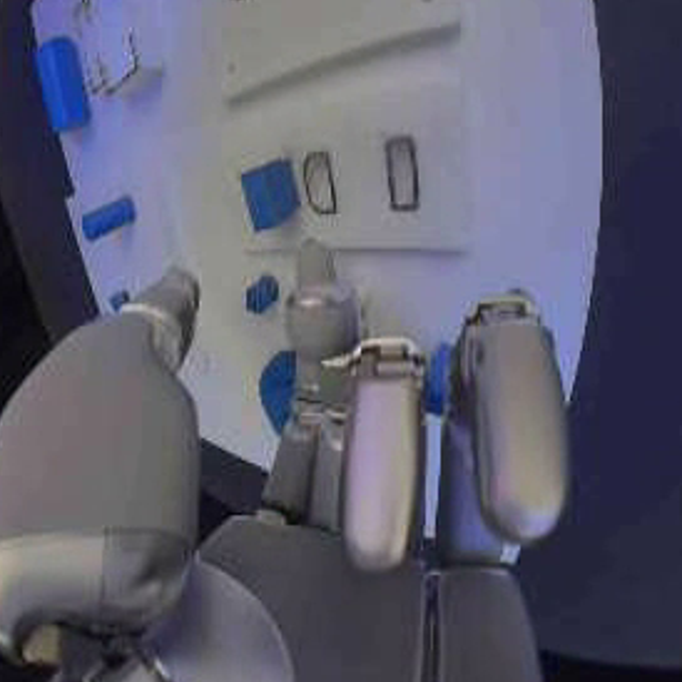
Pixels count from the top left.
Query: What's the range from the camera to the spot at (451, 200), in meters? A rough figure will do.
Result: 0.13
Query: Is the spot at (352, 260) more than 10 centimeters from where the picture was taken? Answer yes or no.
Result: yes
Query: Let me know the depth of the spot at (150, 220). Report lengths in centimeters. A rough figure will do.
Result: 20
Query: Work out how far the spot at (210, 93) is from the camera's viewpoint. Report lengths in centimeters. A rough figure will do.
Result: 15
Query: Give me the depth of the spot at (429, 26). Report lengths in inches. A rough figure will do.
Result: 4
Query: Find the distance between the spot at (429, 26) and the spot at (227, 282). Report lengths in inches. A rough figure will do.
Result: 6
